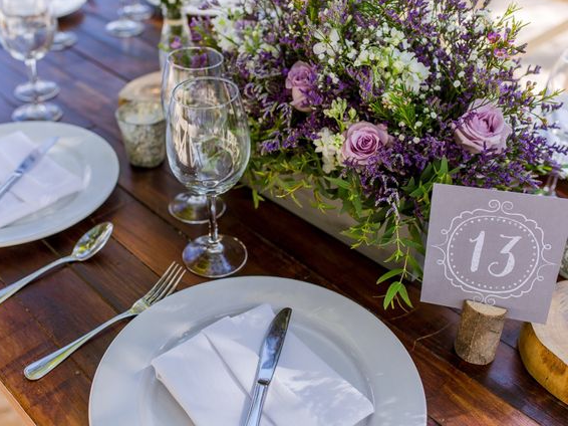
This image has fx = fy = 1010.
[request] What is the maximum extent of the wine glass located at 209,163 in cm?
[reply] 20.8 centimetres
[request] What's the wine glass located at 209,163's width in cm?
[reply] 8.0 centimetres
